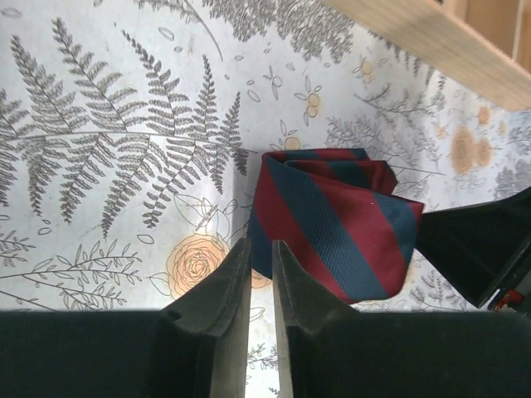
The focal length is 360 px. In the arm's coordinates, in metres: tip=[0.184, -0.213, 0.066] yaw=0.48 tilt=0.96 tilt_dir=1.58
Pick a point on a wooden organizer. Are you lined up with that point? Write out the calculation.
Wooden organizer: pixel (514, 70)
Going straight down, the gripper lands at: (202, 230)
Gap right in the picture ≈ 0.265 m
Gap up in the picture ≈ 0.125 m
Picture right, in the arm's axes = (cos(yaw), sin(yaw)) = (cos(0.48), sin(0.48)) = (0.887, 0.462)
Picture up, in the arm's axes = (-sin(yaw), cos(yaw)) = (-0.462, 0.887)
Move = gap right × picture right + gap up × picture up = 0.265 × (0.887, 0.462) + 0.125 × (-0.462, 0.887) = (0.177, 0.233) m
Target = tip + move = (0.184, -0.213) + (0.177, 0.233) = (0.361, 0.020) m
Distance to move = √(0.177² + 0.233²) = 0.293 m
Lined up (within 0.02 m)? 0.293 ≥ 0.02, so no
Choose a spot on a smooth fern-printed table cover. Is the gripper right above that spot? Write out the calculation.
Smooth fern-printed table cover: pixel (104, 107)
Going straight down, the gripper lands at: (202, 230)
Gap right in the picture ≈ -0.050 m
Gap up in the picture ≈ 0.063 m
Picture right, in the arm's axes = (cos(yaw), sin(yaw)) = (cos(0.48), sin(0.48)) = (0.887, 0.462)
Picture up, in the arm's axes = (-sin(yaw), cos(yaw)) = (-0.462, 0.887)
Move = gap right × picture right + gap up × picture up = -0.050 × (0.887, 0.462) + 0.063 × (-0.462, 0.887) = (-0.073, 0.033) m
Target = tip + move = (0.184, -0.213) + (-0.073, 0.033) = (0.111, -0.180) m
Distance to move = √((-0.073)² + 0.033²) = 0.080 m
Lined up (within 0.02 m)? 0.080 ≥ 0.02, so no
